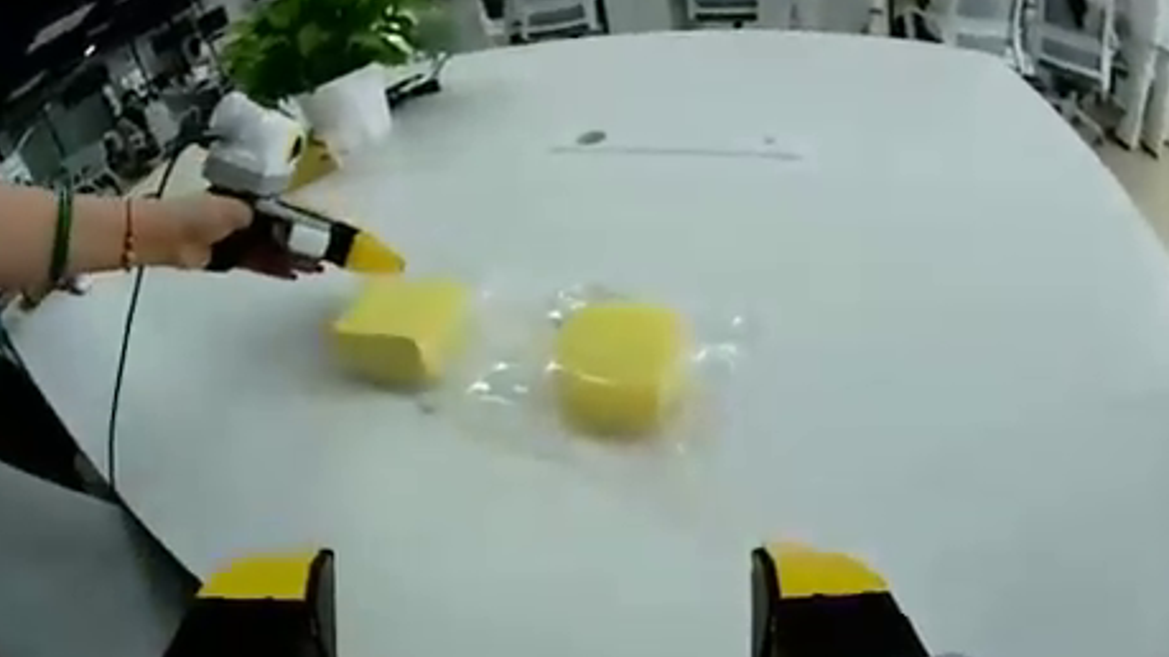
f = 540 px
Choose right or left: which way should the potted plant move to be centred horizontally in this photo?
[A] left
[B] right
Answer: B
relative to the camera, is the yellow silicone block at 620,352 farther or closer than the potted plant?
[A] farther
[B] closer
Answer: B
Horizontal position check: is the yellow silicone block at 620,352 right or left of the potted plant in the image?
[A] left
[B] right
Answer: B
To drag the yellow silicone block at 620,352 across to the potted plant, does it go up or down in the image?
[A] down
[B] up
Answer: B
